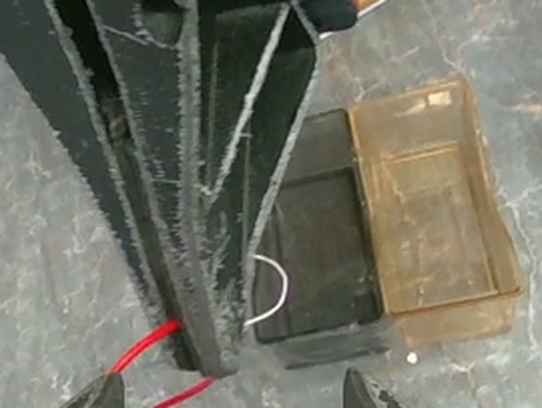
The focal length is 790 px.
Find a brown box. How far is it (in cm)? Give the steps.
Position in the image: (446, 262)
Edge pixels: (404, 95), (465, 338)
Apparent span = √((465 - 404)² + (338 - 95)²) = 251 px
True span ≈ 17.1 cm
Depth = focal length × true span / apparent span = 790 × 17.1 / 251 = 53.8 cm
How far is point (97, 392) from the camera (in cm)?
13.5
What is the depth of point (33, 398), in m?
0.591
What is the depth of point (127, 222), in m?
0.154
